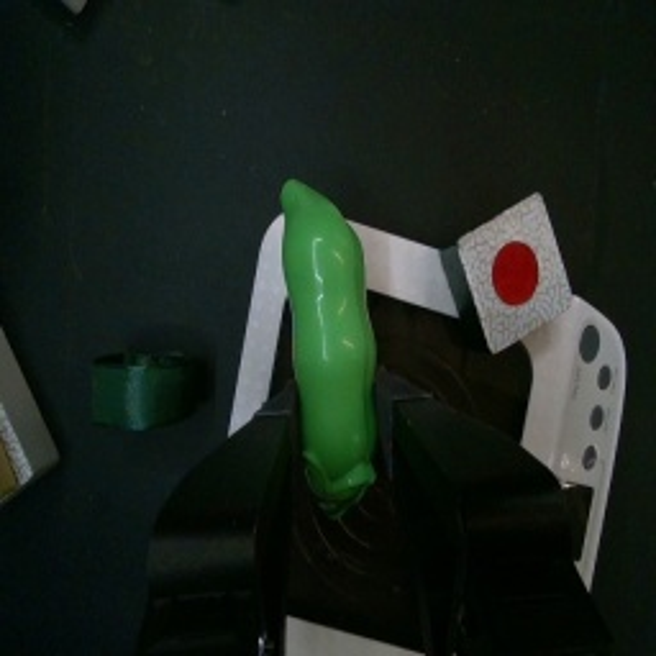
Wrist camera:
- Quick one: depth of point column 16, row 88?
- 17.8 cm.
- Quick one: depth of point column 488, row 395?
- 17.5 cm.
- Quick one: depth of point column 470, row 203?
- 18.1 cm.
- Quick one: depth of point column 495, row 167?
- 18.0 cm.
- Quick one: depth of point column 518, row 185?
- 18.0 cm.
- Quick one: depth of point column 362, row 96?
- 17.9 cm.
